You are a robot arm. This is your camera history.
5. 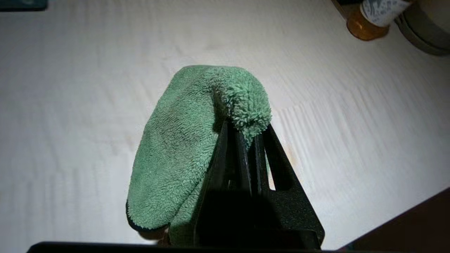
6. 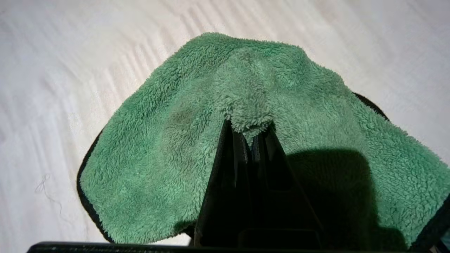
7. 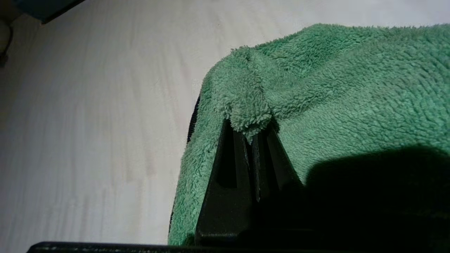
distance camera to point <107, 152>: 17.2 centimetres
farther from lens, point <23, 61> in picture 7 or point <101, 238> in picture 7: point <23, 61> in picture 7
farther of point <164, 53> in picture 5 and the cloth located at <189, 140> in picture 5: point <164, 53> in picture 5
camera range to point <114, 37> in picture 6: 18.9 centimetres
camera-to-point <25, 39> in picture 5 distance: 31.1 centimetres
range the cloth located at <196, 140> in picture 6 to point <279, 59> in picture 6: 6.5 centimetres
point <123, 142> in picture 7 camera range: 16.7 centimetres
